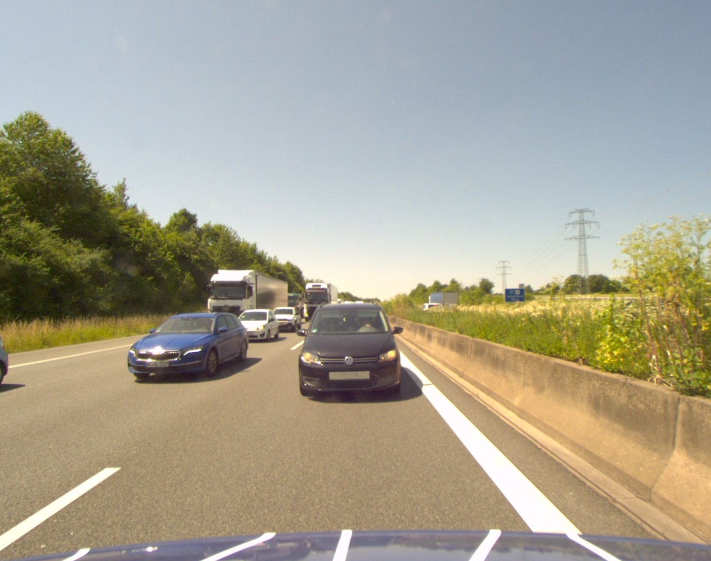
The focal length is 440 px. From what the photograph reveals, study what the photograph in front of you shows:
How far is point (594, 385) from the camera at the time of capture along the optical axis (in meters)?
4.60

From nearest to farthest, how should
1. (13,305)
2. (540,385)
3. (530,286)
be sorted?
1. (540,385)
2. (13,305)
3. (530,286)

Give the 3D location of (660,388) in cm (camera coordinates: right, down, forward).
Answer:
(245, 88, 352)

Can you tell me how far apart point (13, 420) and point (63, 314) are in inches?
822

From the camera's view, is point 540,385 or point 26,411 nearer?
point 540,385

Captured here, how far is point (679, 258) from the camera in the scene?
372 centimetres

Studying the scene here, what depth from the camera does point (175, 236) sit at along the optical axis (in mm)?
52571

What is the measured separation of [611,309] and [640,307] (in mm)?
1355

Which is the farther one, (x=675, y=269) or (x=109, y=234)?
(x=109, y=234)

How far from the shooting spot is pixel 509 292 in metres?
64.7

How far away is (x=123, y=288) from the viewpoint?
104ft

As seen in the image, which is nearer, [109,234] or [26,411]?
[26,411]

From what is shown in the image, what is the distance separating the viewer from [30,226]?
26369 millimetres

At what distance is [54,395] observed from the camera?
8540 mm

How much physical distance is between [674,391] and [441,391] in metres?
5.14

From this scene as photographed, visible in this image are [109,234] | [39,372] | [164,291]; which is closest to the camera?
[39,372]

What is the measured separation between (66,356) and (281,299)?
2361cm

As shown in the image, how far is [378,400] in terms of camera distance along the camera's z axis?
24.6 ft

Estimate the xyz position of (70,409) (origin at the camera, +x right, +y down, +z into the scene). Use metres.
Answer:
(-4.90, 2.23, 7.28)

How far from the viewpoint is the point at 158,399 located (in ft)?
26.2

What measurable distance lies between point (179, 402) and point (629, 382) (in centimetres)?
690

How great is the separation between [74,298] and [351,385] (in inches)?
975

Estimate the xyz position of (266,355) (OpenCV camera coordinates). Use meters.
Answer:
(-3.10, 2.64, 15.02)
